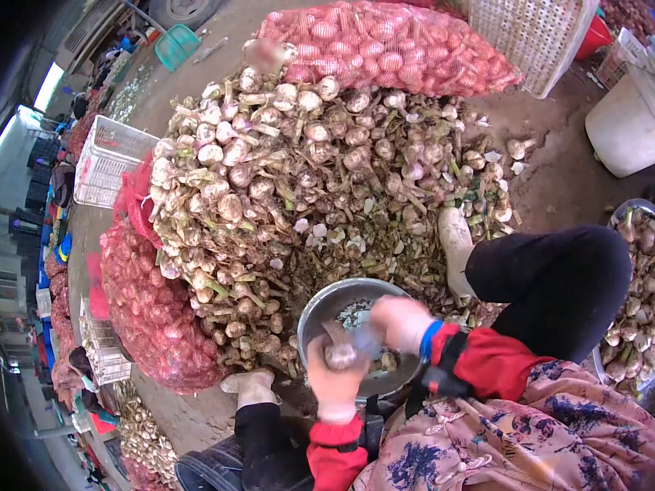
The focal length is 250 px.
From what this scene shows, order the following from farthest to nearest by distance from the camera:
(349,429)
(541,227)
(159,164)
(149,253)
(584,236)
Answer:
1. (149,253)
2. (541,227)
3. (159,164)
4. (349,429)
5. (584,236)

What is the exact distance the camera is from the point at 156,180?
0.410 m

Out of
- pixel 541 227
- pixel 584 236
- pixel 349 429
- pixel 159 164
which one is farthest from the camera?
pixel 541 227

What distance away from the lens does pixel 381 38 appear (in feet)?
1.356

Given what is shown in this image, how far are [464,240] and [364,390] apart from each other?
1.574ft

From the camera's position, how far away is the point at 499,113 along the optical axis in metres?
0.615

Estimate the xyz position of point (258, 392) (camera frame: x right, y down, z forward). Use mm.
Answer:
(-216, 423, 635)

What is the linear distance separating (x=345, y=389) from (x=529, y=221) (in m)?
0.671

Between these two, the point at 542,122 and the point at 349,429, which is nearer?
the point at 349,429

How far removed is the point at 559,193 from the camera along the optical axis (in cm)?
52.3

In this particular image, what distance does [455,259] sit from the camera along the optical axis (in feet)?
1.742

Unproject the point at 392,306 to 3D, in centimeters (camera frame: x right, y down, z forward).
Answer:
(11.0, 10.3, 41.1)

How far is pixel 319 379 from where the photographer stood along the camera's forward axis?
33.5 centimetres

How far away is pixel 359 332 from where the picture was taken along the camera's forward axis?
26.24 inches

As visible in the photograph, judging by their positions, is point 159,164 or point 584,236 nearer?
point 584,236

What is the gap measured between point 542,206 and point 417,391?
2.113 ft

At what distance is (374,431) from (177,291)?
676 millimetres

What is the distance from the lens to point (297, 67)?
45.9cm

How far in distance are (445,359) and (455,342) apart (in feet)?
0.099

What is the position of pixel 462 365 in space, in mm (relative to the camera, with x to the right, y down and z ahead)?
(181, 165, 282)

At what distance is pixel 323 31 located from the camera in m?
0.423

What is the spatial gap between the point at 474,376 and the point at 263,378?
65.1 centimetres

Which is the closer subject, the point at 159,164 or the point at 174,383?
the point at 159,164
